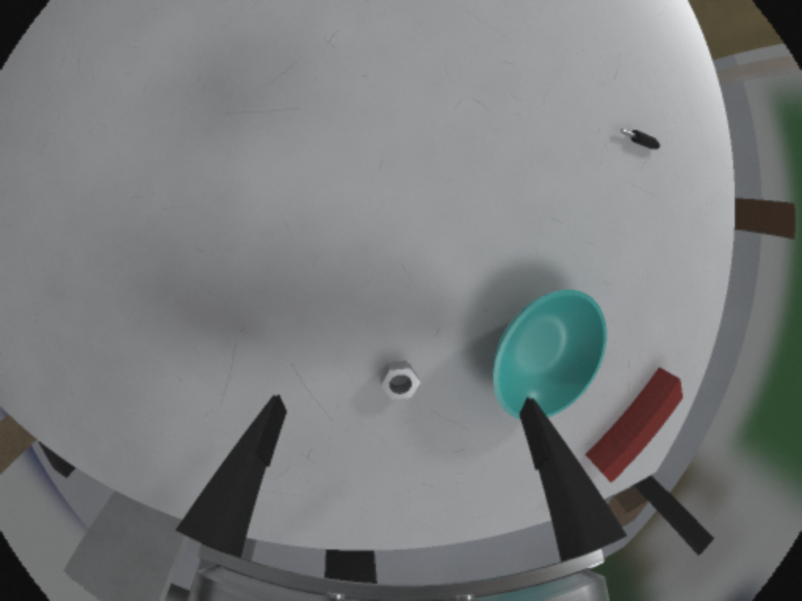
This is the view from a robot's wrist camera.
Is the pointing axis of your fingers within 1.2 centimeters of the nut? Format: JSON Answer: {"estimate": false}
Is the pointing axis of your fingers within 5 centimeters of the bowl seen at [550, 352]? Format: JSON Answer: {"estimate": false}
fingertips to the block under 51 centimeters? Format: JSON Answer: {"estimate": true}
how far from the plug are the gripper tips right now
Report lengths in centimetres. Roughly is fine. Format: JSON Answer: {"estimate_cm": 25}
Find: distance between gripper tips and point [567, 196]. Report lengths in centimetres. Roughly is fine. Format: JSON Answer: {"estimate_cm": 16}
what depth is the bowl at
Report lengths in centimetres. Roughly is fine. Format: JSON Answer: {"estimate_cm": 17}
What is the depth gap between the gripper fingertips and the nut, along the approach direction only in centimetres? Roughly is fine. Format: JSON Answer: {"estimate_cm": 3}
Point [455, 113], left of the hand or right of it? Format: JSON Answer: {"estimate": "right"}
